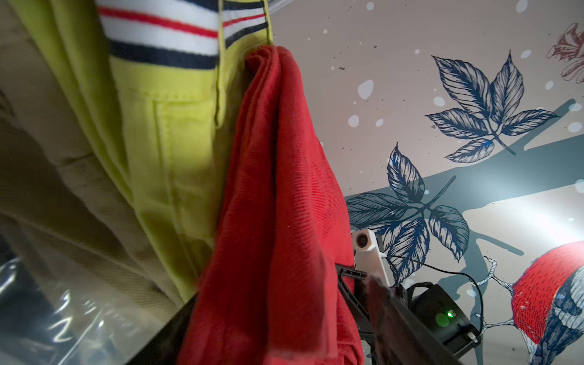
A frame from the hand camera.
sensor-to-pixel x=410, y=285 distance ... 49.8 cm.
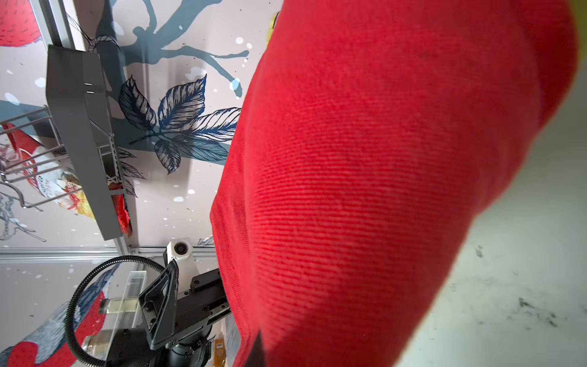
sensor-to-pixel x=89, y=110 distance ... 29.9 cm.
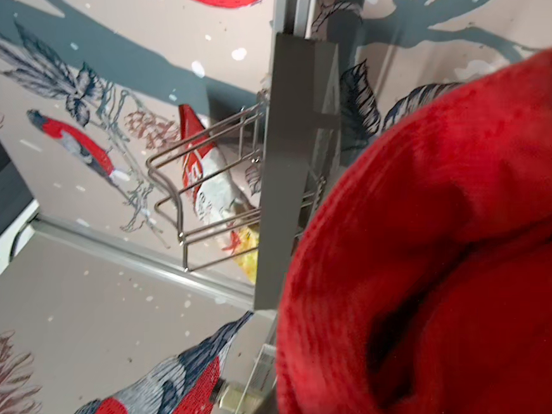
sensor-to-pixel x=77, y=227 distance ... 119.2 cm.
